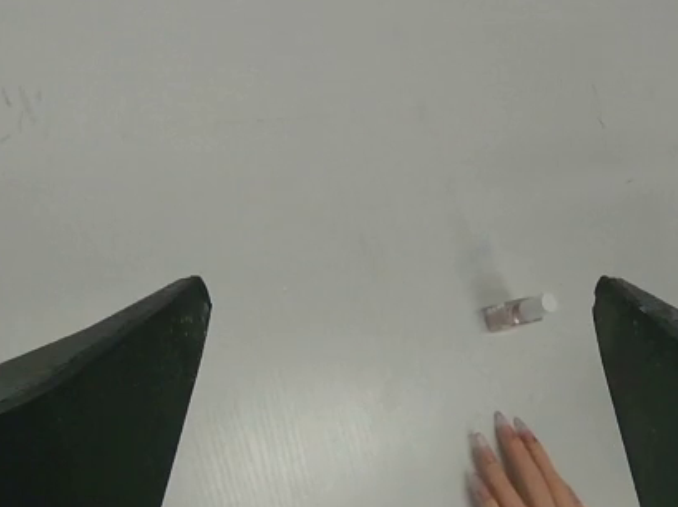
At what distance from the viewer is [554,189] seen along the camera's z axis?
23.98 inches

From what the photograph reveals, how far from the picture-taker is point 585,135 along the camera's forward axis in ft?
2.119

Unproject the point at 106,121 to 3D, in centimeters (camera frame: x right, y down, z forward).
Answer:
(-16.8, -9.7, 48.7)

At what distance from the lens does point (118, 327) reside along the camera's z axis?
0.114 metres

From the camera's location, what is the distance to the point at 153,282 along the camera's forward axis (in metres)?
0.465

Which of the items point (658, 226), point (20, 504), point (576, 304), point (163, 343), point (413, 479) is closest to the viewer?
point (20, 504)

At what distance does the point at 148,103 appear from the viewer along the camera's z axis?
0.502m

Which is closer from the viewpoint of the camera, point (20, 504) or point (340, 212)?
point (20, 504)

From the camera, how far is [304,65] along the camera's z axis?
558 mm

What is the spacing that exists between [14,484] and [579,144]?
638 mm

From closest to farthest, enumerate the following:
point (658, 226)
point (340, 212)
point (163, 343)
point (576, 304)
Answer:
point (163, 343) → point (340, 212) → point (576, 304) → point (658, 226)

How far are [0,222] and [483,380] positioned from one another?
0.367 meters

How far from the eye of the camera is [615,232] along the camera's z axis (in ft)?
2.032

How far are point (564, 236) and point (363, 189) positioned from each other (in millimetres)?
203

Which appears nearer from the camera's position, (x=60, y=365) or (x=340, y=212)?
(x=60, y=365)

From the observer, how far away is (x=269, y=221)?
1.660ft

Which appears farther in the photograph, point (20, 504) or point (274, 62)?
point (274, 62)

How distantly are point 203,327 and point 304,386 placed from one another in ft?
1.096

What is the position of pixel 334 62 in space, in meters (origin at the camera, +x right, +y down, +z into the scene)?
(-0.004, -0.169, 0.569)

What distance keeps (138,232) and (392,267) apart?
7.61 inches

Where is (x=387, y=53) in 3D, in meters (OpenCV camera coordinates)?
(0.044, -0.184, 0.590)

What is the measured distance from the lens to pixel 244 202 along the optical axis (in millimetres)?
504

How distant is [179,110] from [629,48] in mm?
516
